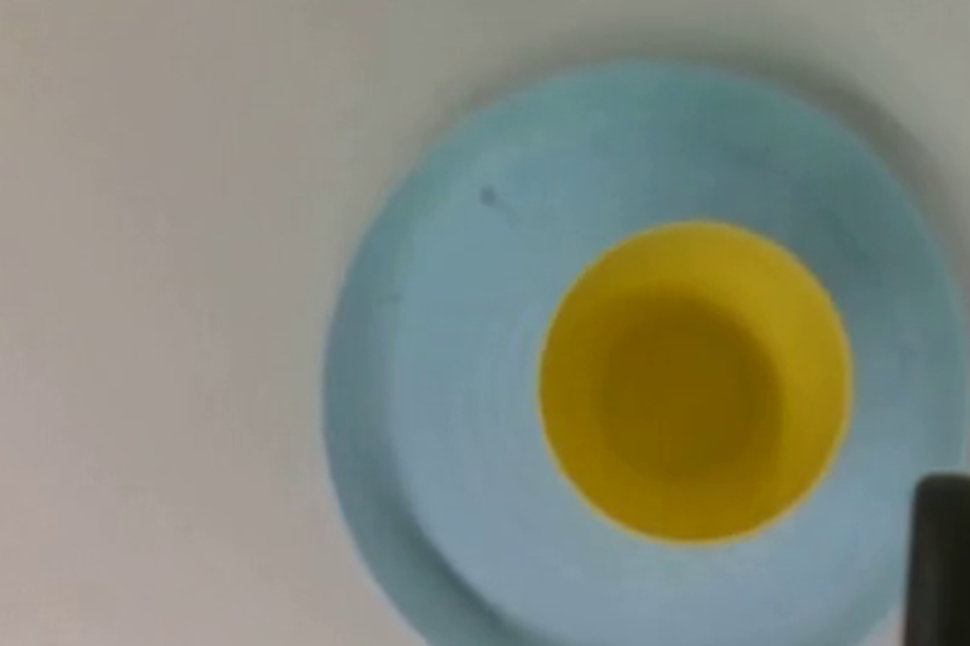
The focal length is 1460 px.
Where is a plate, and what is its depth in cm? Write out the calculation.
Location: (429, 402)
Edge pixels: (359, 253), (908, 517)
Apparent span = sqrt((908 - 359)^2 + (517 - 253)^2) = 609 px
Physical span: about 17.8 cm
Distance = focal length * physical span / apparent span = 1460 * 17.8 / 609 = 42.7 cm
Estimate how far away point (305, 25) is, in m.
0.446
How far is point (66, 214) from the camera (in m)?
0.440
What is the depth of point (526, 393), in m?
0.430
